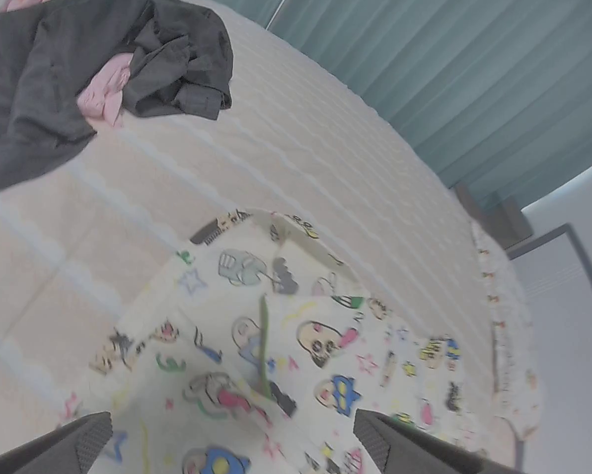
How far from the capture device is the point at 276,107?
48.7cm

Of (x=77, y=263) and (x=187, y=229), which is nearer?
(x=77, y=263)

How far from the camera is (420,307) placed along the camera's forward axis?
0.43 m

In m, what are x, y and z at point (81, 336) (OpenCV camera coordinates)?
(-0.144, 0.063, 0.125)

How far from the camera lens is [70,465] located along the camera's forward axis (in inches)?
1.46

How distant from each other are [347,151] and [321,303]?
0.42 metres

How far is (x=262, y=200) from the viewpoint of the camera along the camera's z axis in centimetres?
30.9

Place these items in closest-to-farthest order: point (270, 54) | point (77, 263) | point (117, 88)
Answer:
point (77, 263), point (117, 88), point (270, 54)

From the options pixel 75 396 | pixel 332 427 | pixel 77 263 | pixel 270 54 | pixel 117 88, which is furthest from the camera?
pixel 270 54

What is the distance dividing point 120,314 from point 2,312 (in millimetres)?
89

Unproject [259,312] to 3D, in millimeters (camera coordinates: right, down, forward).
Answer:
(-31, 65, 216)

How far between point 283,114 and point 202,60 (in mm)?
198

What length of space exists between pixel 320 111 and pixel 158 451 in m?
0.69

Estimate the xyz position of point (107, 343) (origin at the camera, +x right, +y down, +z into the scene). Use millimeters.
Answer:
(-128, 70, 134)

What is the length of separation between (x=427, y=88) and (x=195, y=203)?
54.37 inches

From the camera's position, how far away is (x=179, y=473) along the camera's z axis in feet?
0.34

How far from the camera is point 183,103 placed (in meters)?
0.31

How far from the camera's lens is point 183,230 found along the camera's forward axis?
0.22m

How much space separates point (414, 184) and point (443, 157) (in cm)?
80.3

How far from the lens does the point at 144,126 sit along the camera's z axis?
26.5cm

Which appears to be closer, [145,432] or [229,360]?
[145,432]

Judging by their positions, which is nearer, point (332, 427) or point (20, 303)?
point (20, 303)

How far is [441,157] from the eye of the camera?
4.567 feet
